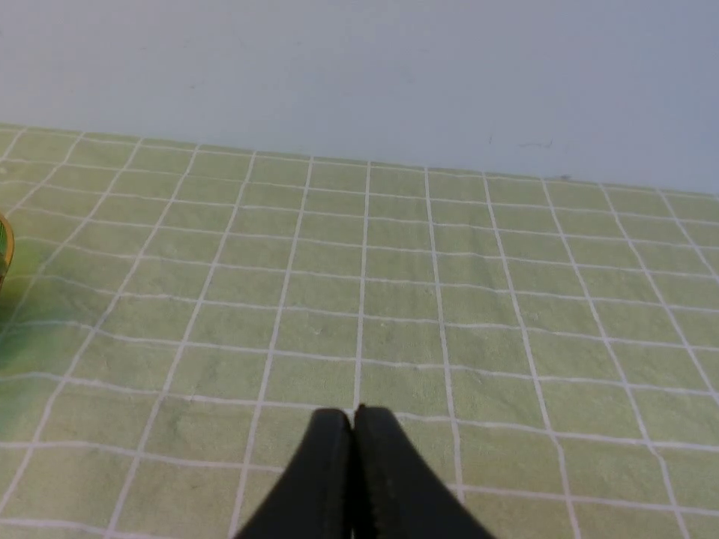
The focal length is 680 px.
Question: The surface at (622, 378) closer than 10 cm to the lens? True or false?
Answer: False

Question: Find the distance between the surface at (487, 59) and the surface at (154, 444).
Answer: I get 361 mm.

